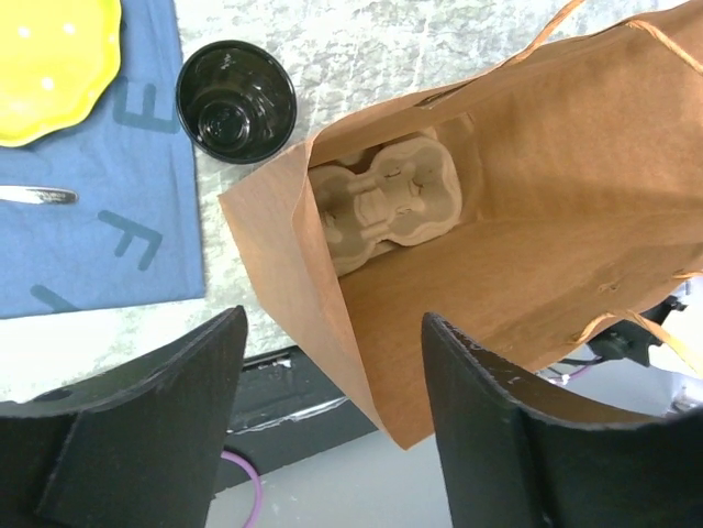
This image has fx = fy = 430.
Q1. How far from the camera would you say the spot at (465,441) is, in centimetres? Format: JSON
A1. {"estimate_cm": 9.4}

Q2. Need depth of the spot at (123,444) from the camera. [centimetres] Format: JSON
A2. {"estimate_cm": 7.1}

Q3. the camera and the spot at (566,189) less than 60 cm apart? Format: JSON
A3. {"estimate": true}

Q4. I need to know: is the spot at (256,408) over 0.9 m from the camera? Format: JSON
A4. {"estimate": false}

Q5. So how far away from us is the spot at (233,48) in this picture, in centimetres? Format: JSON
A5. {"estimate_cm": 31.3}

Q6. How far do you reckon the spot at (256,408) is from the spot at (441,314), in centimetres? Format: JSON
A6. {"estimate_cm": 26.1}

